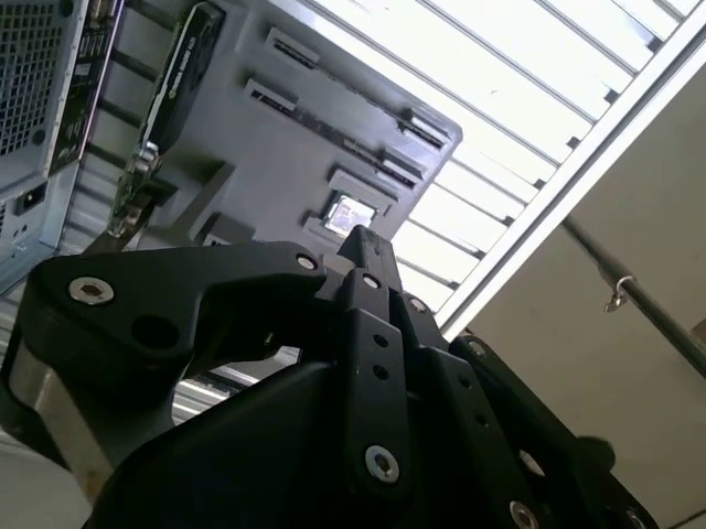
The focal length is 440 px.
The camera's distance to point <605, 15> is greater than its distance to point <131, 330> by 23 centimeters.
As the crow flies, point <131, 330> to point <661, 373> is 199 centimeters.
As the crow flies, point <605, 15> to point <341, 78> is 19 centimeters.
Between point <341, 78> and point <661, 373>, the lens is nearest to point <341, 78>.
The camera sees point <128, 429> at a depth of 6 centimeters.
